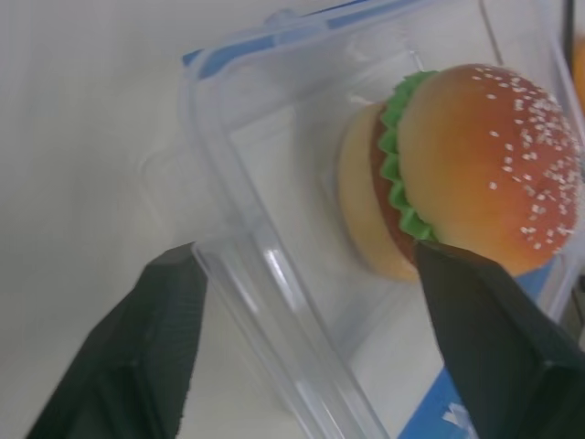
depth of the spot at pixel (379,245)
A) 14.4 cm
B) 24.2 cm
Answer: A
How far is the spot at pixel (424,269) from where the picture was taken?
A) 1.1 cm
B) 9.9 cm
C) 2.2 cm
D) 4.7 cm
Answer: B
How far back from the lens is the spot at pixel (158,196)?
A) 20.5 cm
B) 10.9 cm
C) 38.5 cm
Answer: B
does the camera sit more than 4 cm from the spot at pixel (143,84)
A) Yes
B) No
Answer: A
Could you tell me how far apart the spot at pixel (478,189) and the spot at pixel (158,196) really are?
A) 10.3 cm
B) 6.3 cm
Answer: A
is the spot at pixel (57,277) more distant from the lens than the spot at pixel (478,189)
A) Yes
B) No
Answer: B
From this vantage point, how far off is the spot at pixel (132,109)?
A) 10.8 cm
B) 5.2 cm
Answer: A
